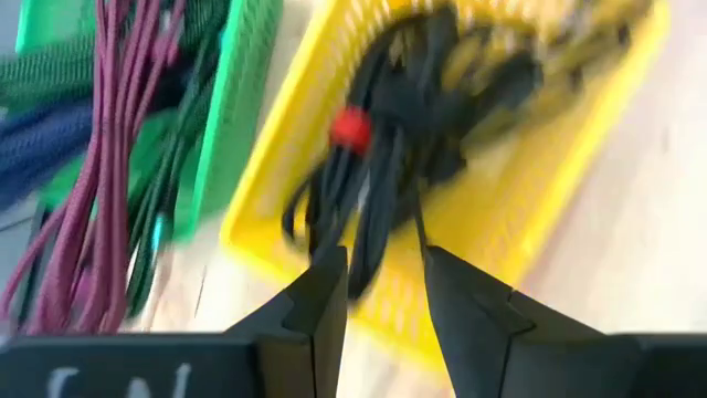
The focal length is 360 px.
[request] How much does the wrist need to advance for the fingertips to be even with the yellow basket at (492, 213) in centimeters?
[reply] approx. 6.1 cm
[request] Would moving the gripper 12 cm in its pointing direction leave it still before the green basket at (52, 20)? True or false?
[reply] false
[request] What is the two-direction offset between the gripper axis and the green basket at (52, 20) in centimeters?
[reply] 15.9 cm left, 8.0 cm up
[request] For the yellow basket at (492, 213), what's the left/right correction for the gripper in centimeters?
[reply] 5.4 cm right
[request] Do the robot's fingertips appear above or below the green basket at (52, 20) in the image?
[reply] below
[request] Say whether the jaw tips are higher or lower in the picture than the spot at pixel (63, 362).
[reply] higher
